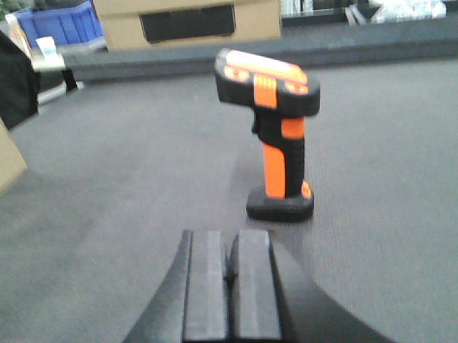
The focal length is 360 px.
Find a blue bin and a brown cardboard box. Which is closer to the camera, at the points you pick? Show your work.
Blue bin: pixel (75, 25), depth: about 164.1 cm
Brown cardboard box: pixel (256, 17), depth: about 89.3 cm
Depths: 89.3 < 164.1
Answer: brown cardboard box
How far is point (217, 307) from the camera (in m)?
0.081
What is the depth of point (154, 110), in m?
0.765
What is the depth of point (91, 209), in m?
0.468
